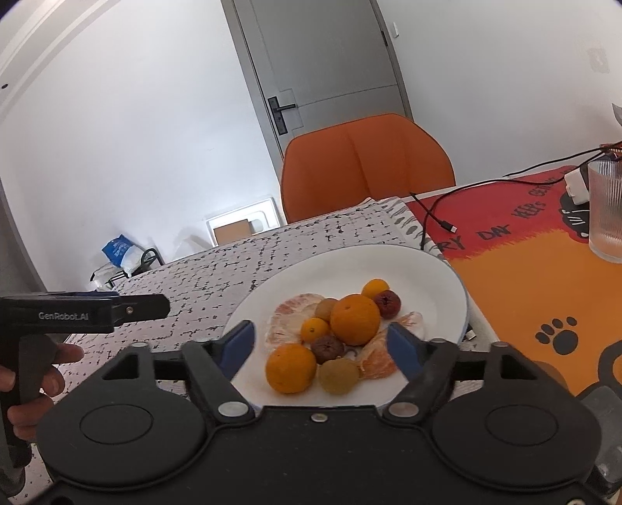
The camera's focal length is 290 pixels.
Of the white plate seen at column 435, row 268 and pixel column 271, row 182, the one with the larger depth is pixel column 271, row 182.
Of the orange chair seen at column 365, row 163 and the orange mat seen at column 536, row 280, the one with the larger depth is the orange chair.
Of pixel column 121, row 79 and pixel column 393, row 207, the one with the larger depth is pixel column 121, row 79.
Of pixel column 151, row 396 and pixel column 467, row 230, the one with the larger depth is pixel column 467, row 230.
Of pixel column 255, row 284 and pixel column 425, row 86, the one with the larger depth is pixel column 425, row 86.
The distance separating the orange mat seen at column 536, row 280 and the orange chair seen at column 365, row 163 is roughly 24.9 in.
Measured in 3D, the distance from the white plate seen at column 435, row 268 to pixel column 393, row 207 is 9.8 in.
